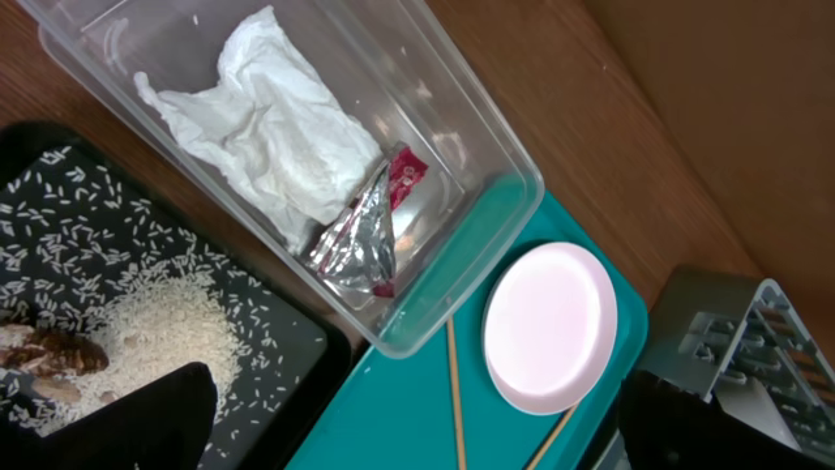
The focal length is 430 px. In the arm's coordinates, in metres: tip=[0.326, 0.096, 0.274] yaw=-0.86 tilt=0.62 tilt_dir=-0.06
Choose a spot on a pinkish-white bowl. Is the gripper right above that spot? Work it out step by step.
Pinkish-white bowl: pixel (552, 306)
Going straight down, the gripper lands at: (265, 267)
Error right in the picture ≈ 0.304 m
Error up in the picture ≈ -0.055 m
Picture right, in the arm's axes = (cos(yaw), sin(yaw)) = (cos(-0.86), sin(-0.86)) = (0.652, -0.758)
Picture up, in the arm's axes = (-sin(yaw), cos(yaw)) = (0.758, 0.652)
Move = error right × picture right + error up × picture up = 0.304 × (0.652, -0.758) + (-0.055) × (0.758, 0.652) = (0.157, -0.266) m
Target = tip + move = (0.326, 0.096) + (0.157, -0.266) = (0.483, -0.170) m
Length of the move = √(0.157² + (-0.266)²) = 0.309 m
Lined up (within 0.02 m)? 0.309 ≥ 0.02, so no
